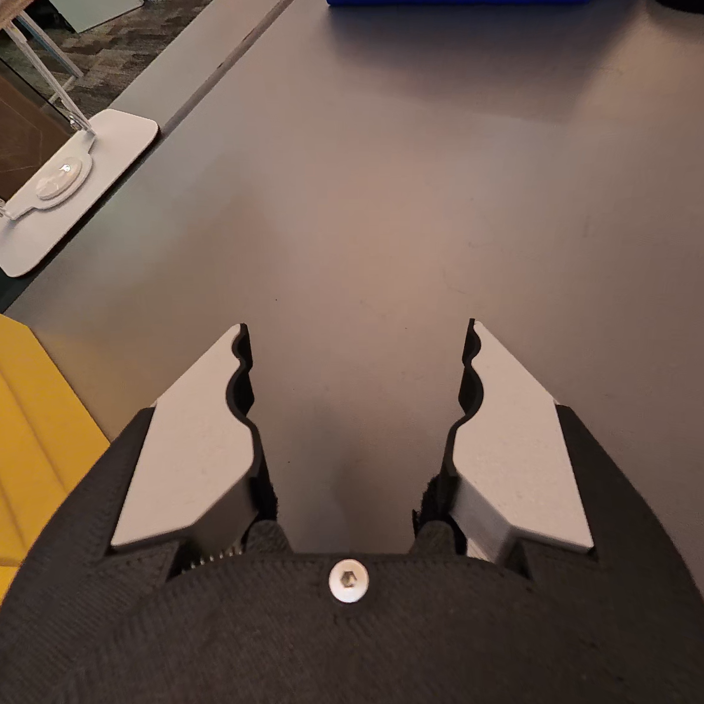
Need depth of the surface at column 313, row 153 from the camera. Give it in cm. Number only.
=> 27.3
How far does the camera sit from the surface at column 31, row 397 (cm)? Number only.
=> 20.4
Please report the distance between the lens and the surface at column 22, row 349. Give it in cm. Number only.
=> 25.4
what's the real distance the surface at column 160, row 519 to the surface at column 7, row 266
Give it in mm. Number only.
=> 458
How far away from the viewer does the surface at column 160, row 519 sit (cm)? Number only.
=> 6.3
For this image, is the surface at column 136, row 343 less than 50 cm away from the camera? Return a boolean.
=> true
